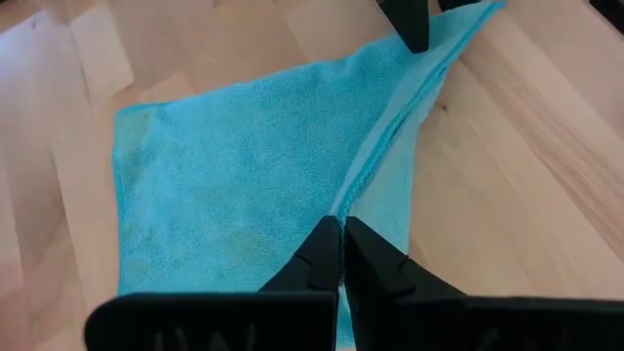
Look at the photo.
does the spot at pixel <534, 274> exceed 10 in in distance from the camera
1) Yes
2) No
2
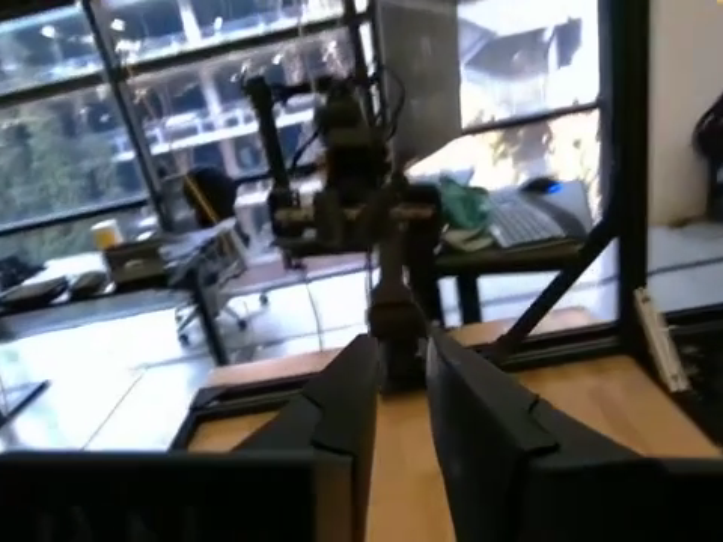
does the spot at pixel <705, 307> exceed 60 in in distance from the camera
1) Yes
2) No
2
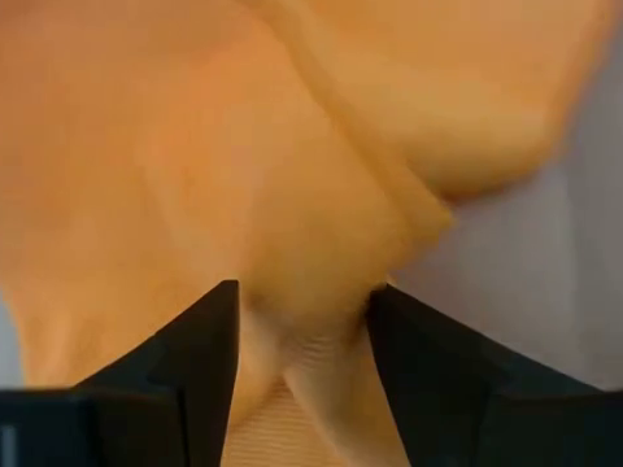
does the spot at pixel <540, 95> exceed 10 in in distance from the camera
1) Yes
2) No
2
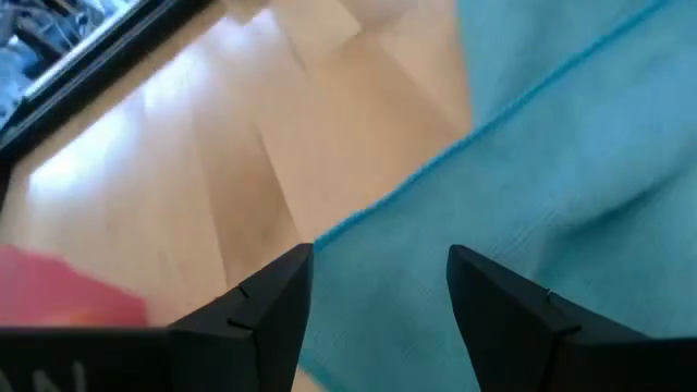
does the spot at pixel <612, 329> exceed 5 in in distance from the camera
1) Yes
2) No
2
